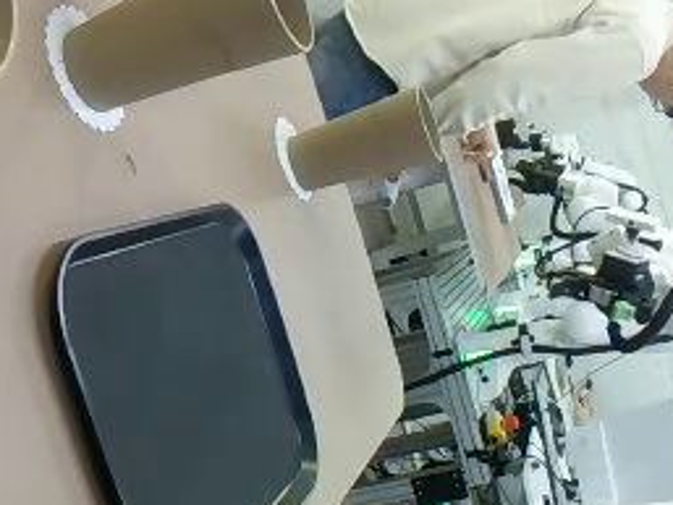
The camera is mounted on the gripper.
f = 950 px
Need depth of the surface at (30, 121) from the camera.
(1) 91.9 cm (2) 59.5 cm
(2)

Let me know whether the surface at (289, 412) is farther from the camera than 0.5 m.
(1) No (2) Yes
(2)

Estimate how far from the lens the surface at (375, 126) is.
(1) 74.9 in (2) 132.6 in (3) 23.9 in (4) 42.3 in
(4)

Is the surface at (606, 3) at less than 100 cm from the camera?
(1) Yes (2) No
(2)

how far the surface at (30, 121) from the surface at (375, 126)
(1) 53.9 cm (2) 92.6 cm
(1)

